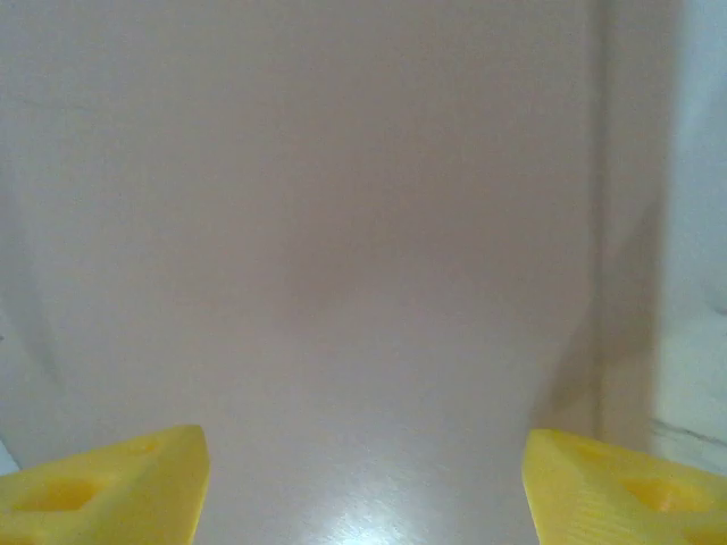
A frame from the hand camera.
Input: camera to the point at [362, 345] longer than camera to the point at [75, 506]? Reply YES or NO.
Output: YES
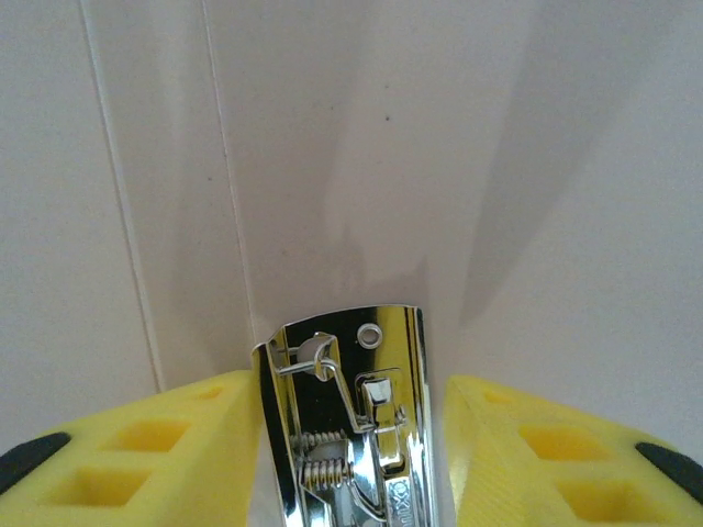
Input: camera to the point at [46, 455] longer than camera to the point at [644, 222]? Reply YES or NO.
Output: NO
